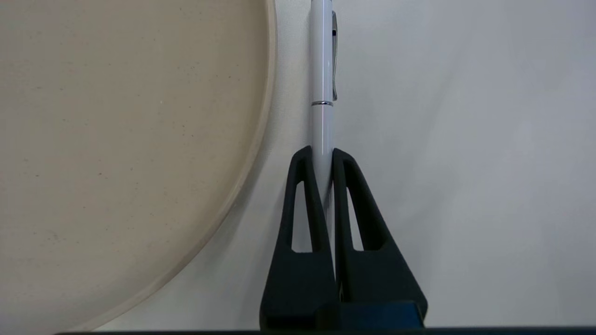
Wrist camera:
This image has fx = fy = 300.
The distance from the camera to the spot at (572, 300) is 0.170 metres.
Of the two, the spot at (493, 16) and the spot at (568, 319), the farther is the spot at (568, 319).
In this image, the depth of the spot at (521, 147) is roughly 0.155 metres.
The depth of the spot at (420, 102) is 0.143 metres.
The spot at (572, 300) lies at a distance from the spot at (420, 194) of about 0.116 metres.
From where the picture was taken, the spot at (357, 53) is about 0.136 metres away.
